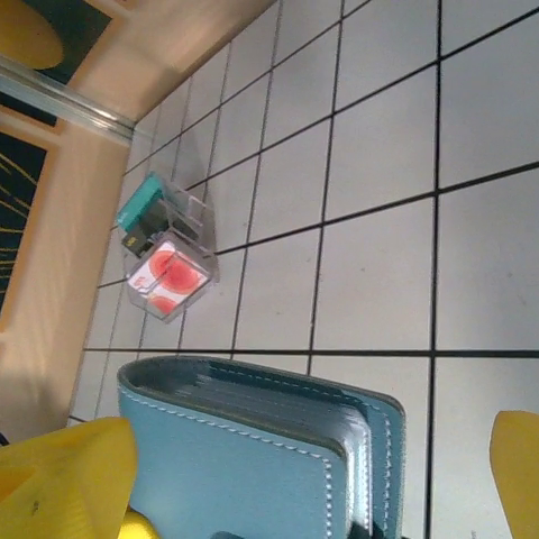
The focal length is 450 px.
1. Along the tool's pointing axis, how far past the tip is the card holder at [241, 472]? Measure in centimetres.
approximately 0.9cm
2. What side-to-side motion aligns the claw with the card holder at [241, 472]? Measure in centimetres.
1.7cm left
